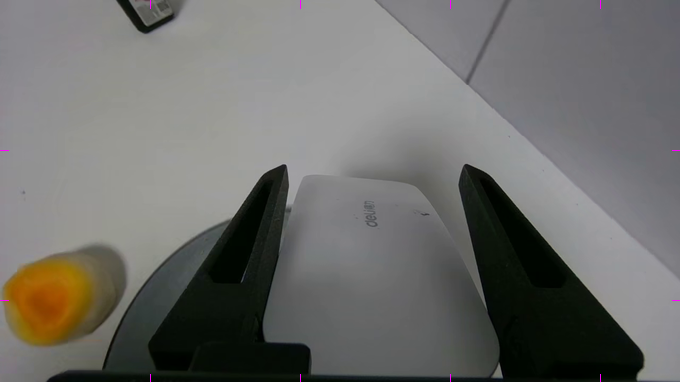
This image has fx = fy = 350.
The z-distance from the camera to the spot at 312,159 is 32.2 cm.
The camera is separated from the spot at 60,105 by 32.8 cm.
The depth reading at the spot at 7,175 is 29.7 cm.
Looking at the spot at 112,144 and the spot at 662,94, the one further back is the spot at 112,144.
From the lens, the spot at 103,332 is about 25.4 cm away.
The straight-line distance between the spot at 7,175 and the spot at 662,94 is 49.8 cm.
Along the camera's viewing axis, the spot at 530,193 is 31.7 cm out.
